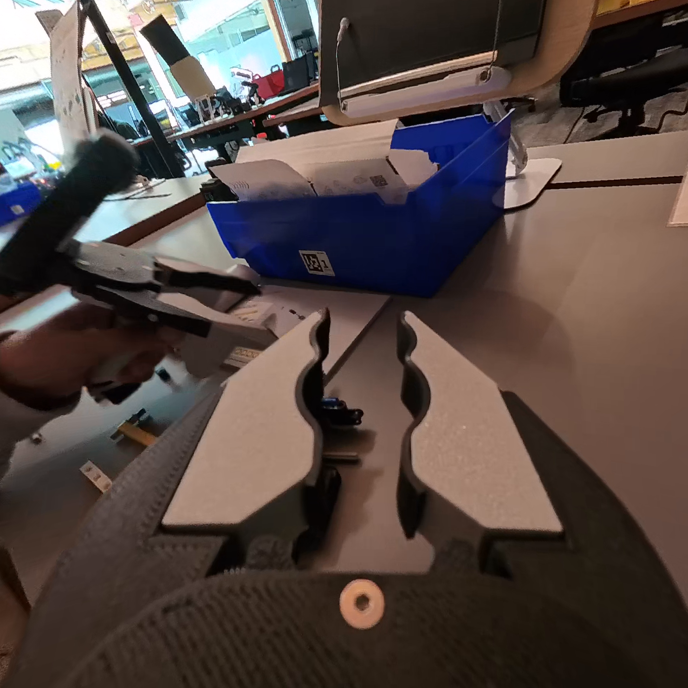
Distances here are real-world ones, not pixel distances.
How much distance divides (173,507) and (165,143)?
1957 millimetres

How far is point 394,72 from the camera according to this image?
418 millimetres

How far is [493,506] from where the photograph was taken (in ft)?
0.212

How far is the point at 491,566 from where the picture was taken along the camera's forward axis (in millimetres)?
63

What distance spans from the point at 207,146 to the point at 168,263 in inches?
120.64

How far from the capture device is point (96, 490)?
10.97 inches

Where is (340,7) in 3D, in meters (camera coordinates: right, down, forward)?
(-0.002, -0.407, 0.455)

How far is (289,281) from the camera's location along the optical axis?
458 millimetres

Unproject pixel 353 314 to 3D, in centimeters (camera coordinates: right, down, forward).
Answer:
(1.1, -2.8, 35.0)

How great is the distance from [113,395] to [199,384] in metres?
0.065

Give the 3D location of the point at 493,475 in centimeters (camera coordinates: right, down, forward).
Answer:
(2.9, 2.5, 7.0)

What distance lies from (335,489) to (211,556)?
16.0cm

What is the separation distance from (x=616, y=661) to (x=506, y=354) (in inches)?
9.09

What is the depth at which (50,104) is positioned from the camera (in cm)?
496.3

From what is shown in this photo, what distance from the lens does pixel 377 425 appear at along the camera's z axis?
0.243m

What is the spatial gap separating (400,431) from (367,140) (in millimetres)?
207

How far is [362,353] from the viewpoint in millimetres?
307

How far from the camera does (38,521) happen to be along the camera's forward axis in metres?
0.271
